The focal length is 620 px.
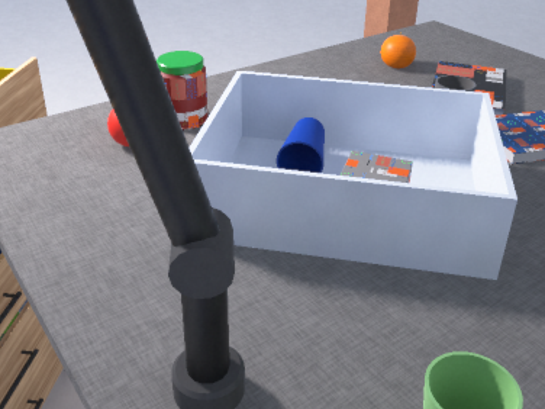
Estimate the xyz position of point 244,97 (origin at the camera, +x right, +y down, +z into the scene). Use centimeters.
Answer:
(-4.7, -17.8, 102.8)

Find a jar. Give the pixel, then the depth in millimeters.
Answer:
[186,86], 1039 millimeters

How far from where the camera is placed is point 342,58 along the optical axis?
1.389 m

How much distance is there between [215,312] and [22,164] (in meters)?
0.577

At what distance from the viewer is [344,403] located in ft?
2.055

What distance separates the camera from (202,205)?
49.5 centimetres

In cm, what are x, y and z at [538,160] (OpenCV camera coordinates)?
(43.8, -7.3, 102.3)

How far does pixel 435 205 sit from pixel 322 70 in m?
0.667

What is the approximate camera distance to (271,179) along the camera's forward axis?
2.488 feet

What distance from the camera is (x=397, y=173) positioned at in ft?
2.658

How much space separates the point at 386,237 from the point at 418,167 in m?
0.257

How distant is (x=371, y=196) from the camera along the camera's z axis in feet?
2.446

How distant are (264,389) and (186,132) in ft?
1.839

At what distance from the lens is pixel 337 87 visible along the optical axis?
98.7cm

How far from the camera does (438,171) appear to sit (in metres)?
0.983
